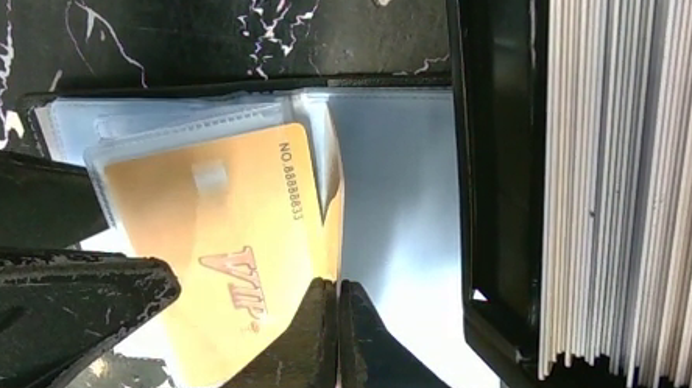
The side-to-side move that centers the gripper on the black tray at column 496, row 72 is 3 cm right.
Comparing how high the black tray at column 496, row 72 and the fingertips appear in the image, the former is higher.
